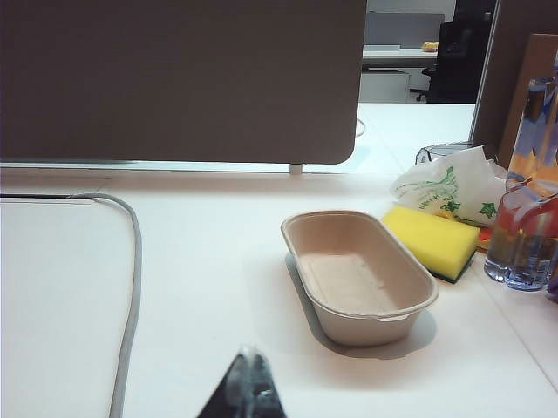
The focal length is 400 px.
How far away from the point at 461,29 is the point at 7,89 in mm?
2886

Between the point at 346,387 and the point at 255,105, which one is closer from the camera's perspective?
the point at 346,387

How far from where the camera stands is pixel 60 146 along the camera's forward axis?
0.699 meters

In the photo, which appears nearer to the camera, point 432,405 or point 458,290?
point 432,405

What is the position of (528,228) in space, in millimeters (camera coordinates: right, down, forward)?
(230, 20, 375)

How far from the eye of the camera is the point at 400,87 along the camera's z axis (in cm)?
342.2

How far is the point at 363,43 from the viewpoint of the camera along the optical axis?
1.944 feet

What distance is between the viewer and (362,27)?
1.913 feet

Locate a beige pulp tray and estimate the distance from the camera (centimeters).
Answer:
(358,279), 40.8 centimeters

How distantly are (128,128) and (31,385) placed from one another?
47.3cm

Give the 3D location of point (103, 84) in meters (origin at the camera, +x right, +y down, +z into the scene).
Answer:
(-0.291, -0.198, 0.641)

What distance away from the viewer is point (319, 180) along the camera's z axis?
675 millimetres

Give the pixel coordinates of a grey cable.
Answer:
[135, 287]

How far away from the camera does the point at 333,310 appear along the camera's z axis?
0.966ft

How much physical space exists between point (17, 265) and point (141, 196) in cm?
20.8

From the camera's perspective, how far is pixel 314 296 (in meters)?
0.308

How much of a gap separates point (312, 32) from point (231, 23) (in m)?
0.121

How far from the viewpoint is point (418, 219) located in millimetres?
450

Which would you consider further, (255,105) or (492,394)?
(255,105)
